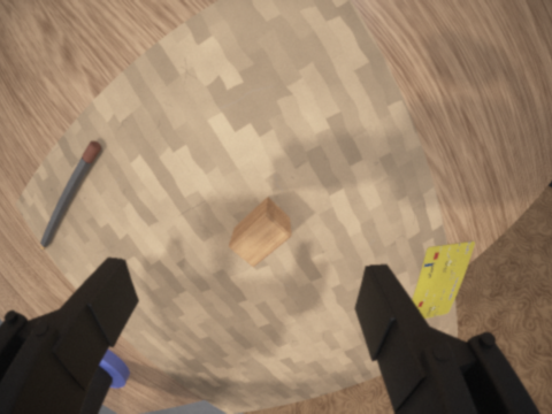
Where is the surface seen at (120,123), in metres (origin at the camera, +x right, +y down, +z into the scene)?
(-0.103, -0.056, 0.147)

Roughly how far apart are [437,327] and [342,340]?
10.9 cm

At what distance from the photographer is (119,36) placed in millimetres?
124

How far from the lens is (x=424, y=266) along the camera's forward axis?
0.620ft

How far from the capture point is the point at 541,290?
320mm

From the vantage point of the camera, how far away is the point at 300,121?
0.488 feet

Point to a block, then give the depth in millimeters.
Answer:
(260, 232), 146 millimeters

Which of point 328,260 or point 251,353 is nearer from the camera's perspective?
point 328,260

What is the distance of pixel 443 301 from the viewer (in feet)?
0.68

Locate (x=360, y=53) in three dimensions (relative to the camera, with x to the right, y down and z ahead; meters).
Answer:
(0.051, -0.091, 0.132)

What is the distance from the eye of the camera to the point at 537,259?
1.202 ft

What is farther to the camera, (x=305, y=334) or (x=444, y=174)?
(x=305, y=334)

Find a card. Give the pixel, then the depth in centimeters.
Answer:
(442, 277), 19.5 centimeters

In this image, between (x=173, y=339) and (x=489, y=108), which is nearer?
(x=489, y=108)

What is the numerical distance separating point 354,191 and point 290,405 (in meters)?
0.66

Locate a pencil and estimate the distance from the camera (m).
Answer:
[70, 190], 0.155 m

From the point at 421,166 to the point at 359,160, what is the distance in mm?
46

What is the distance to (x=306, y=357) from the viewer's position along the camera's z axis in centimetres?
23.3

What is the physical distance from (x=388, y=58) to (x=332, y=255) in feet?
0.46

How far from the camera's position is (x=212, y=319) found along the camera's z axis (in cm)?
21.1
